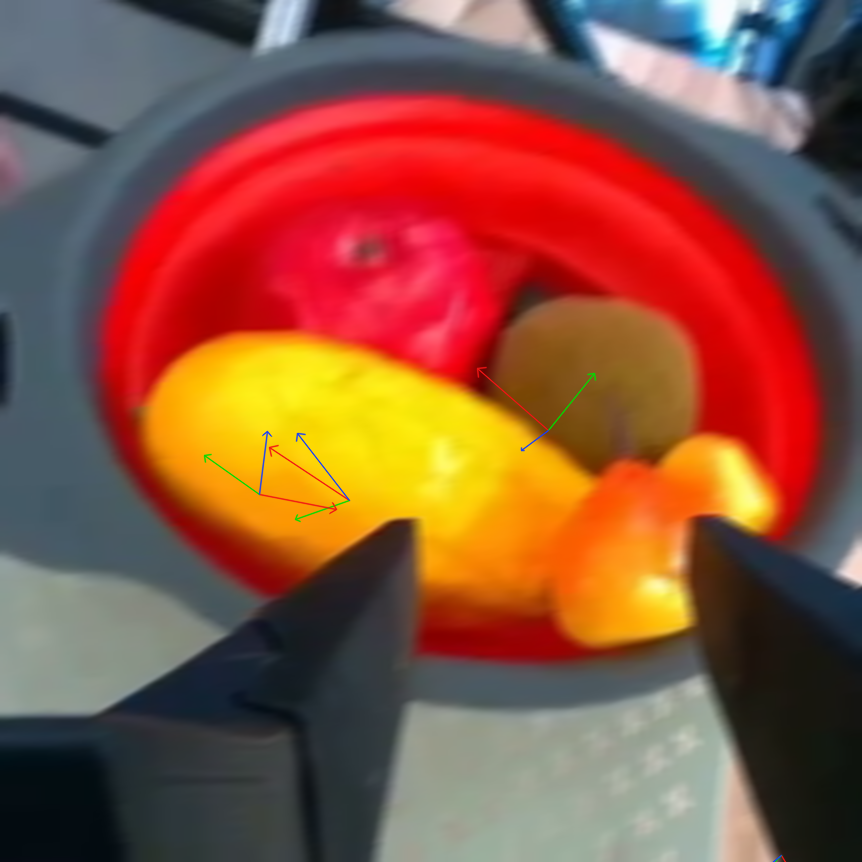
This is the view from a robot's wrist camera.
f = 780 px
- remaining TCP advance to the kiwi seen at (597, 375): 8.7cm
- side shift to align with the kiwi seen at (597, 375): 1.4cm right
